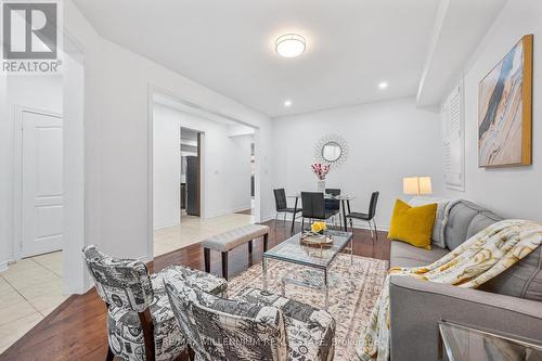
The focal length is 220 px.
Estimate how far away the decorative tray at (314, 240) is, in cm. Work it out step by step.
Opposite edges: (299, 238), (333, 243)
Physical span ≈ 34.0 cm
Span in the image = sqrt((333 - 299)^2 + (243 - 238)^2) = 34 px
Distance from the camera = focal length * physical span / span in the image = 220 * 34.0 / 34 = 220.0 cm
